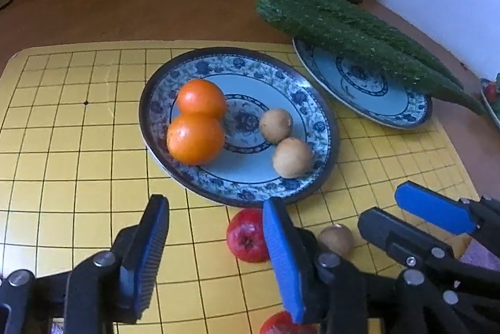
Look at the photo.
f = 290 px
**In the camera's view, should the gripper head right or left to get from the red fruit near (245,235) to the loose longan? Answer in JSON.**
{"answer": "right"}

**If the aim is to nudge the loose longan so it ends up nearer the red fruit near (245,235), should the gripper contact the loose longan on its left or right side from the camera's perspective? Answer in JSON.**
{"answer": "right"}

